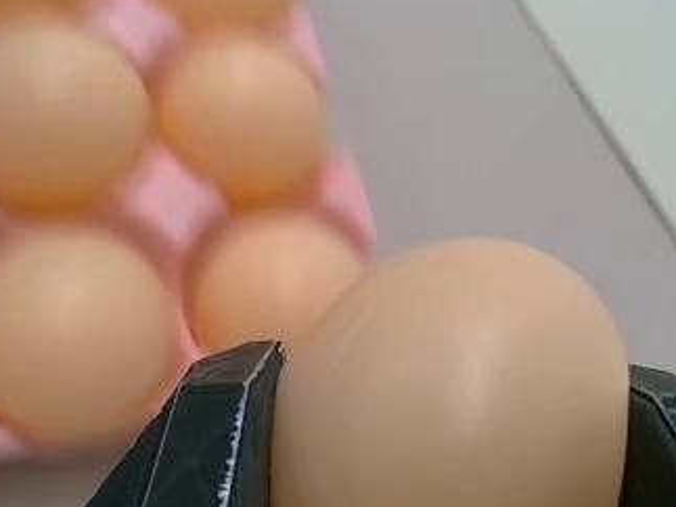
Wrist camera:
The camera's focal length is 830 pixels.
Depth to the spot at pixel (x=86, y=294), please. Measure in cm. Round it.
Approximately 15 cm
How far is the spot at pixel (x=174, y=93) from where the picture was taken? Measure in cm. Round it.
Approximately 18 cm
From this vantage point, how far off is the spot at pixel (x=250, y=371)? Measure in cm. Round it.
Approximately 9 cm
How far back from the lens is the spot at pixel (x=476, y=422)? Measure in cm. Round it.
Approximately 8 cm
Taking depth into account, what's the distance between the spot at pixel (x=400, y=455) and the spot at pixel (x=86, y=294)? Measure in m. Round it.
Approximately 0.09 m
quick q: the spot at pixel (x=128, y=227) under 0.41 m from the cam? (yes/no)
Yes
